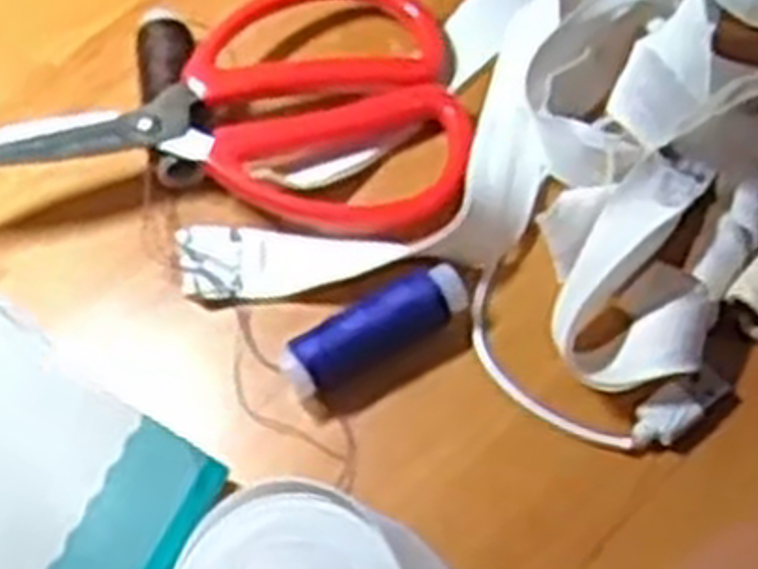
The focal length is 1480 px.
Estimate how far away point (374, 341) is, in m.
0.44
